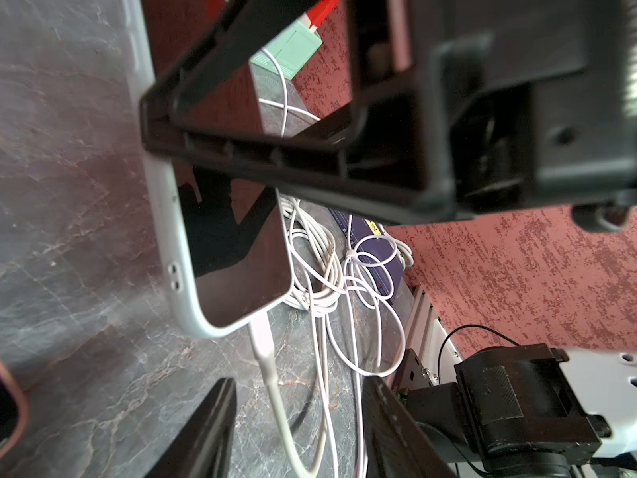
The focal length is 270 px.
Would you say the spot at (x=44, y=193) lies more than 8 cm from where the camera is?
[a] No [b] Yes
b

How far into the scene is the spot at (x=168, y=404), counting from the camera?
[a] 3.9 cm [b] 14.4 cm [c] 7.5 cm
b

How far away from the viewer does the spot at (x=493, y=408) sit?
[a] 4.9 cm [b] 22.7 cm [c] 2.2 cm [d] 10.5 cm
b

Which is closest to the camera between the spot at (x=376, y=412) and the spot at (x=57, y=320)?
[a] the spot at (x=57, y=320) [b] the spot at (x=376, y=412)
b

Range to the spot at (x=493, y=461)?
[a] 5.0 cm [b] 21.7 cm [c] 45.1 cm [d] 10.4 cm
b

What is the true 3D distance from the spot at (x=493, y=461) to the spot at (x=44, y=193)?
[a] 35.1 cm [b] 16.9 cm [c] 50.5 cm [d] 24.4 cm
a

